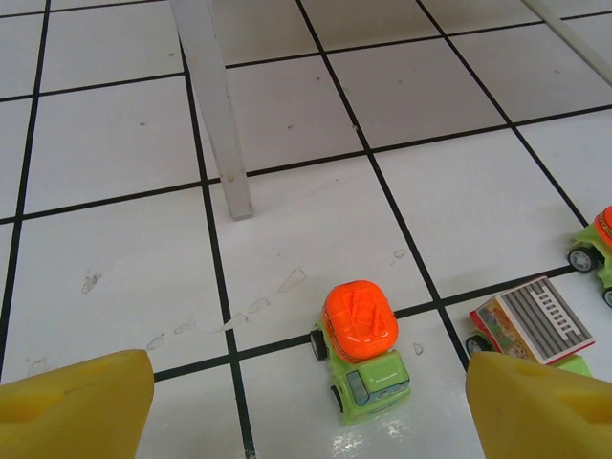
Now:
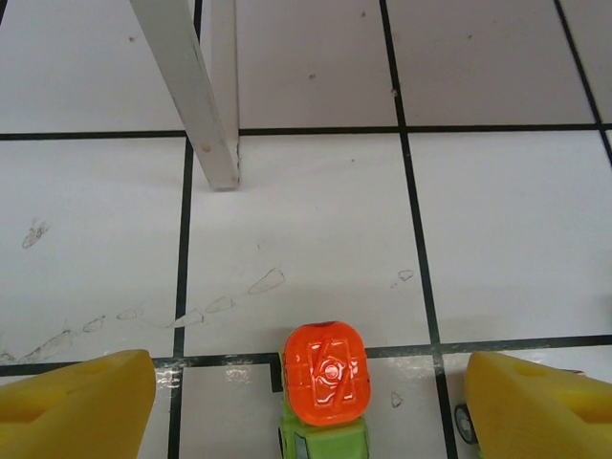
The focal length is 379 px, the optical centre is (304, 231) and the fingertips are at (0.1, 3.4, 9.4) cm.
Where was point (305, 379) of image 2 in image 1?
[346, 322]
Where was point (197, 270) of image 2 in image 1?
[233, 282]
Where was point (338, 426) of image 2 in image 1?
[380, 354]
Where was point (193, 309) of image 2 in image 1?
[237, 313]
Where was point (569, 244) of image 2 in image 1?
[515, 208]
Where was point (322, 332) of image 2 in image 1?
[351, 286]
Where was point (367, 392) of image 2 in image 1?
[395, 324]
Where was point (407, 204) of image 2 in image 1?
[386, 202]
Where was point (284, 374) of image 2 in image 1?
[328, 330]
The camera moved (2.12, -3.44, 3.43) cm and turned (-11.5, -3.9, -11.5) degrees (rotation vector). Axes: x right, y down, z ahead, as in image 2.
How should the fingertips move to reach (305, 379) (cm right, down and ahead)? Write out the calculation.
Same point in image 1: (346, 322)
Lens distortion: small
Corrected for the turn = (346, 322) rotated by (11.5, 3.9, 11.5) degrees = (359, 254)
Parallax in y = 254 − 379 = -125 px
Pixels from centre = 254 − 231 = 23 px
Depth = (focal length × move down − pixels from centre × move ahead) / parallax = (379 × (-3.44) − 23 × 3.43) / (-125) = (-1303.76 − 78.89) / (-125) = -1382.65 / (-125) = 11.1 cm
Right of the camera = (x − centre x) × depth / focal length = (305 − 304) × 11.1 / 379 = 0.0 cm
Down from the camera = (y − centre y) × depth / focal length = (379 − 231) × 11.1 / 379 = 4.3 cm
Offset = (right, down, depth) − fingertips = (0.0, 4.3, 11.1) − (0.1, 3.4, 9.4) = (-0.1, 0.9, 1.7) cm
Is that point where the fingertips would close? maybe
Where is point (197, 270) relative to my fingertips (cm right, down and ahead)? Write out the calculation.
Same point in image 1: (233, 282)
Lens distortion: small
Corrected for the turn = (233, 282) rotated by (11.5, 3.9, 11.5) degrees = (258, 194)
Parallax in y = 194 − 270 = -76 px
Pixels from centre = 194 − 231 = -37 px
Depth = (focal length × move down − pixels from centre × move ahead) / parallax = (379 × (-3.44) − (-37) × 3.43) / (-76) = (-1303.76 − (-126.91)) / (-76) = -1176.85 / (-76) = 15.5 cm
Right of the camera = (x − centre x) × depth / focal length = (197 − 304) × 15.5 / 379 = -4.4 cm
Down from the camera = (y − centre y) × depth / focal length = (270 − 231) × 15.5 / 379 = 1.6 cm
Offset = (right, down, depth) − fingertips = (-4.4, 1.6, 15.5) − (0.1, 3.4, 9.4) = (-4.5, -1.8, 6.1) cm
Is that point where the fingertips would close? no
